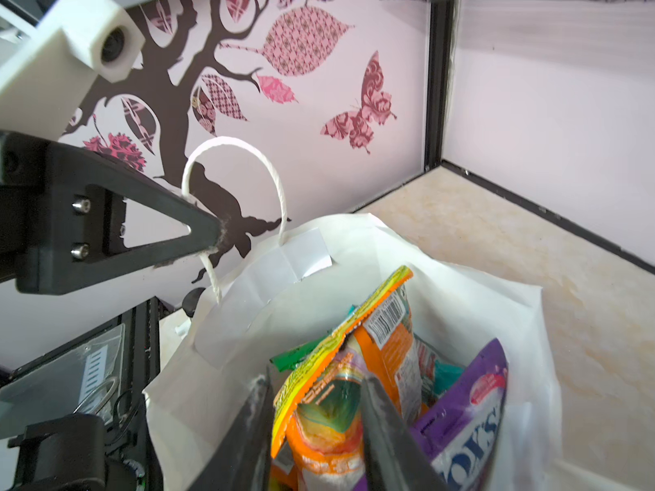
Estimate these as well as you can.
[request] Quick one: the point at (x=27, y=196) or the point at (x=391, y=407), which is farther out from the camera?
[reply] point at (x=27, y=196)
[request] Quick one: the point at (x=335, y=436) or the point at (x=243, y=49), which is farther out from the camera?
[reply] point at (x=243, y=49)
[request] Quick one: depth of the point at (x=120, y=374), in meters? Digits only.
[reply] 0.460
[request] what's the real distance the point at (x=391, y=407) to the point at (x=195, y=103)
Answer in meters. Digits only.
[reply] 0.490
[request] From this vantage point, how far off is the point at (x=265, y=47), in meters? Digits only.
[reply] 0.429
